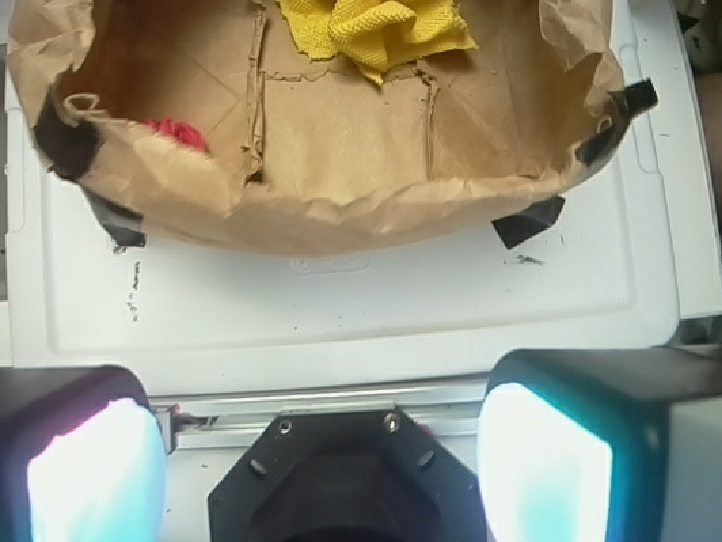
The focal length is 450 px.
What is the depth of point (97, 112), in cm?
15.2
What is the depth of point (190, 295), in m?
0.274
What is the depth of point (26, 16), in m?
0.182
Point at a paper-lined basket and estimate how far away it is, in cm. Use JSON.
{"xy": [337, 223], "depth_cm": 14.3}
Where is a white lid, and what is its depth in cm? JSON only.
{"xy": [337, 313], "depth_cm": 26.8}
